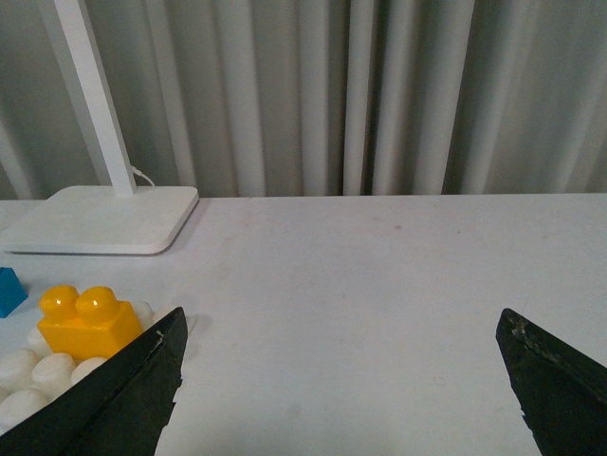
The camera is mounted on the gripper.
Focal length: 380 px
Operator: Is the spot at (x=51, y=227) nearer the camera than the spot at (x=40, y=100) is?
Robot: Yes
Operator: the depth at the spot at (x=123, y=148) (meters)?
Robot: Around 0.499 meters
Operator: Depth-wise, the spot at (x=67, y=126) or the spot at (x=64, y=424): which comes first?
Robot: The spot at (x=64, y=424)
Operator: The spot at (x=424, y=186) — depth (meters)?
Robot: Around 0.576 meters
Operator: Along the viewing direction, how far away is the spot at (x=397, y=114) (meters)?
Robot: Around 0.527 meters
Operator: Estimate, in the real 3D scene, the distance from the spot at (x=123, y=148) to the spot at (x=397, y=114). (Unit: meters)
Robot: Around 0.376 meters
